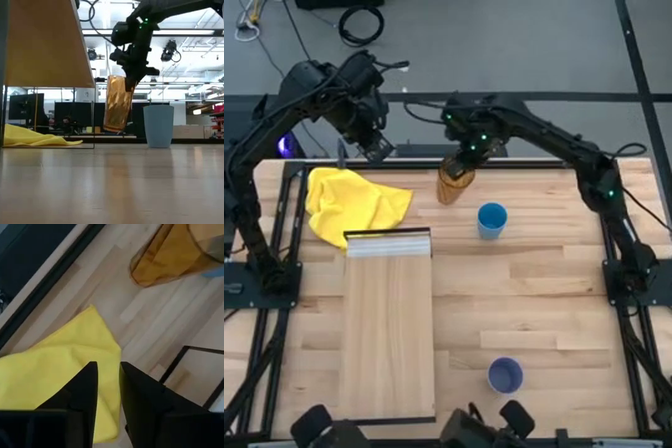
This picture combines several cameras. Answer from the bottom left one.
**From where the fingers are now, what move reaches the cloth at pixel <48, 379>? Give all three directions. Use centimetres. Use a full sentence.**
For the jaws to reach the cloth at pixel <48, 379>, they need to travel 9.4 cm to the left, 14.3 cm down and 22.7 cm forward.

